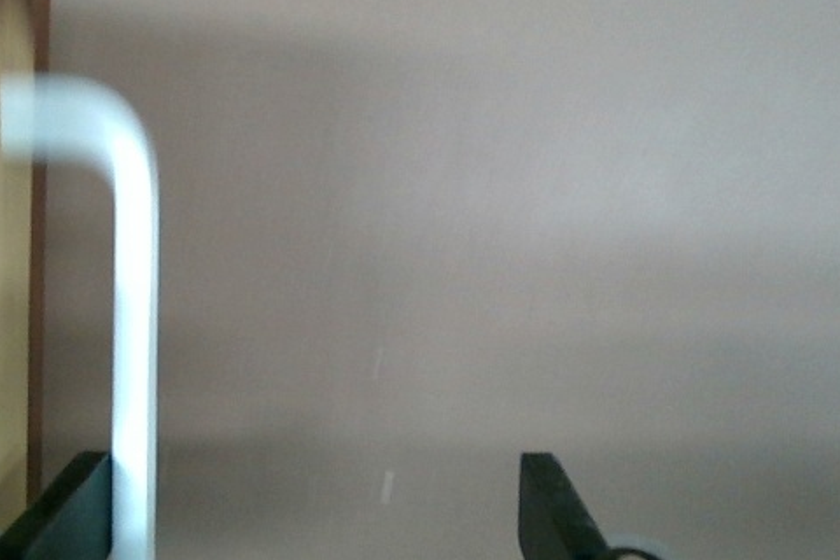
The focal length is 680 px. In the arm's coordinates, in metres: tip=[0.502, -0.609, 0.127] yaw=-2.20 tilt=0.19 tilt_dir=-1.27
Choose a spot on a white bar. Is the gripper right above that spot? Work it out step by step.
White bar: pixel (55, 118)
Going straight down, the gripper lands at: (306, 394)
Error right in the picture ≈ -0.057 m
Error up in the picture ≈ 0.086 m
Picture right, in the arm's axes = (cos(yaw), sin(yaw)) = (cos(-2.20), sin(-2.20)) = (-0.589, -0.808)
Picture up, in the arm's axes = (-sin(yaw), cos(yaw)) = (0.808, -0.589)
Move = error right × picture right + error up × picture up = -0.057 × (-0.589, -0.808) + 0.086 × (0.808, -0.589) = (0.103, -0.005) m
Goal = tip + move = (0.502, -0.609) + (0.103, -0.005) = (0.605, -0.614) m
Distance to move = √(0.103² + (-0.005)²) = 0.103 m
Lined up (within 0.02 m)? 0.103 ≥ 0.02, so no
